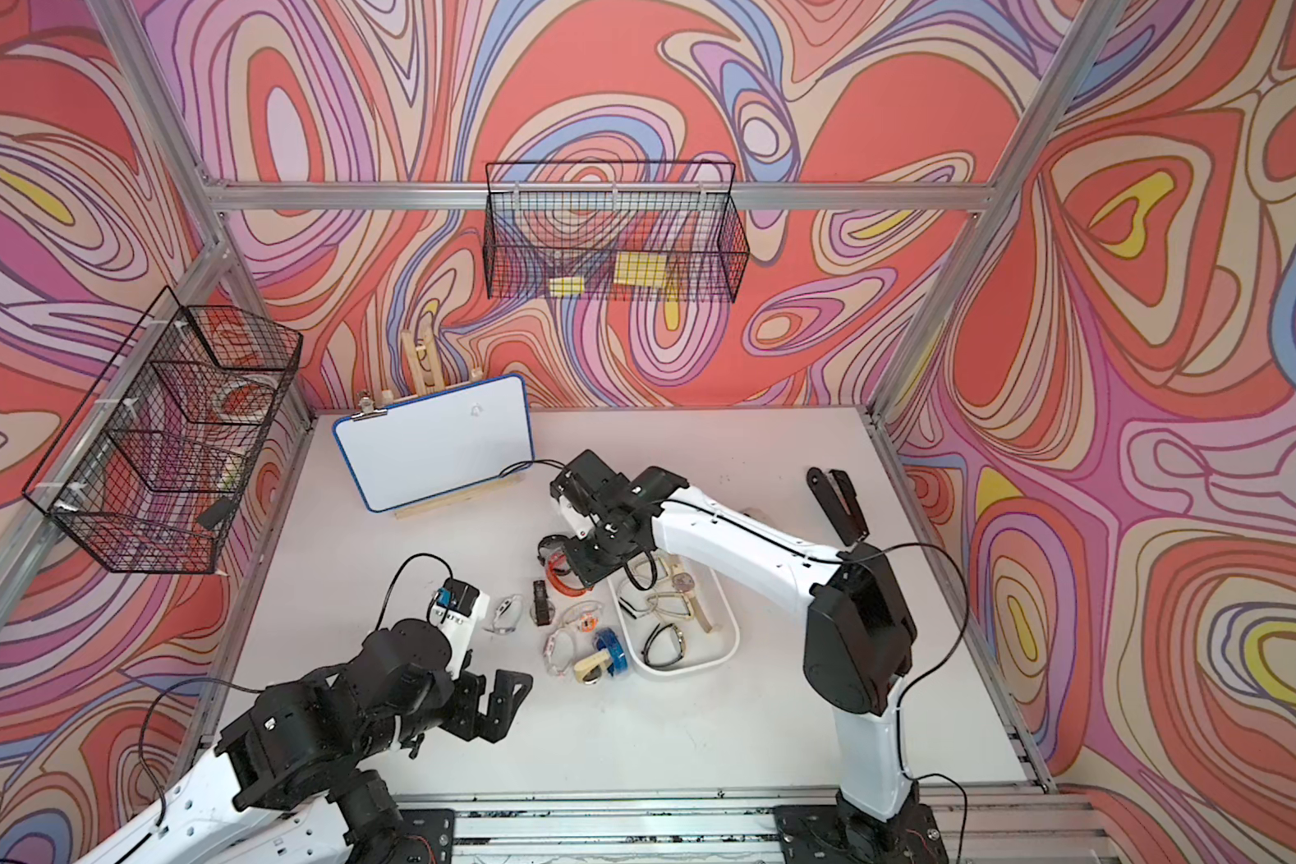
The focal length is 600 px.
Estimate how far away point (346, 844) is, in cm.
61.9
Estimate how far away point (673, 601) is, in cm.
94.7
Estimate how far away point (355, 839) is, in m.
0.627
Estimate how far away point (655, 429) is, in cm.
126.3
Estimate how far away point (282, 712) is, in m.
0.470
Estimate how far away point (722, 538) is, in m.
0.587
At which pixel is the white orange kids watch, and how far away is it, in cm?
(589, 622), 91.9 cm
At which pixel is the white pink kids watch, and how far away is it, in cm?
(557, 650), 90.5 cm
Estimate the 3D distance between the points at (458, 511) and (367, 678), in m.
0.584
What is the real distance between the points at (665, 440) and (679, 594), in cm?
40.5
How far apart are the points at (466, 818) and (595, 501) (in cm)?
45.4
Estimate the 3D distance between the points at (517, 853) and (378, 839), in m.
0.188
